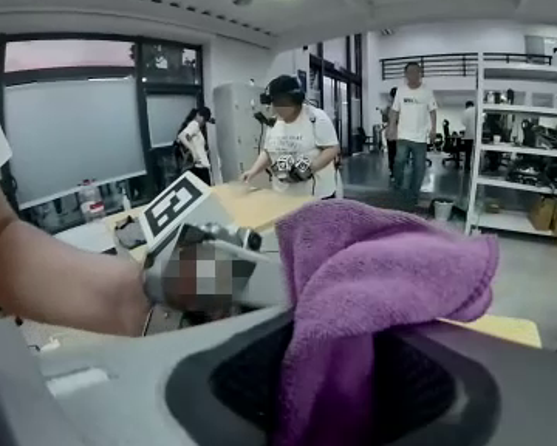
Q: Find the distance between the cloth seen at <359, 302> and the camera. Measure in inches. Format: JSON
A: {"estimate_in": 2.9}
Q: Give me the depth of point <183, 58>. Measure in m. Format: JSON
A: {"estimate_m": 2.833}
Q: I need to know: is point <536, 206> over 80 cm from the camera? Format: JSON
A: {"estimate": true}
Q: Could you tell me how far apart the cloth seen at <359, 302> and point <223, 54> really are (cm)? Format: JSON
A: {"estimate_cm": 386.9}
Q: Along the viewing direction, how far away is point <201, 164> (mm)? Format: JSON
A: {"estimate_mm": 2566}
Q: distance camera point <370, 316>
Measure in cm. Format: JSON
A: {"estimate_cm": 7.3}
